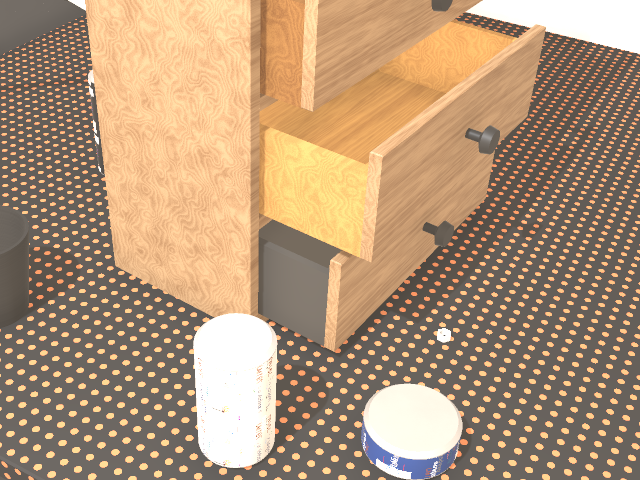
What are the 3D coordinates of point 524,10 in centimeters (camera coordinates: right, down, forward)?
(35.6, -40.0, 153.1)

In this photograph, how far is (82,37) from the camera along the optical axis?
141.9 cm

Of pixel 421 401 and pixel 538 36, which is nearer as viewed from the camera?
pixel 421 401

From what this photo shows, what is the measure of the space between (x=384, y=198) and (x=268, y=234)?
0.284 meters

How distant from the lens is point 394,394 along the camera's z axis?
0.771 metres

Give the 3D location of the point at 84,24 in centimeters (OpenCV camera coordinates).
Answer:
(-39.1, -35.8, 146.0)

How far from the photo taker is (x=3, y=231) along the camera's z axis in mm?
878

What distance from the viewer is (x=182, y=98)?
76.4cm

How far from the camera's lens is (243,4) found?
67.4 centimetres

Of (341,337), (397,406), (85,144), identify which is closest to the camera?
(397,406)

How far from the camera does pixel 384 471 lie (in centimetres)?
74.1

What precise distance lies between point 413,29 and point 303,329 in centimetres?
30.2

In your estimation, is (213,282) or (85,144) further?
(85,144)

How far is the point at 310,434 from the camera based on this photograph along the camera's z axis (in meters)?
0.775

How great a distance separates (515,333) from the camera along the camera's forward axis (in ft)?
2.938

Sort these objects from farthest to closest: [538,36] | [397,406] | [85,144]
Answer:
1. [85,144]
2. [538,36]
3. [397,406]

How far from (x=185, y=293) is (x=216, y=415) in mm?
224

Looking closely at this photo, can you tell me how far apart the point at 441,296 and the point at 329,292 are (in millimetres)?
181

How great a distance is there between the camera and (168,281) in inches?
35.78

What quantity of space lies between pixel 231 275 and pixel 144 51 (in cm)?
22.4

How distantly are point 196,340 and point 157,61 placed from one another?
247mm

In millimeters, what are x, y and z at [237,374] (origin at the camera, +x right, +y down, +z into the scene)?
(-63, 103, 672)

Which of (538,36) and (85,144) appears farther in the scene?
(85,144)
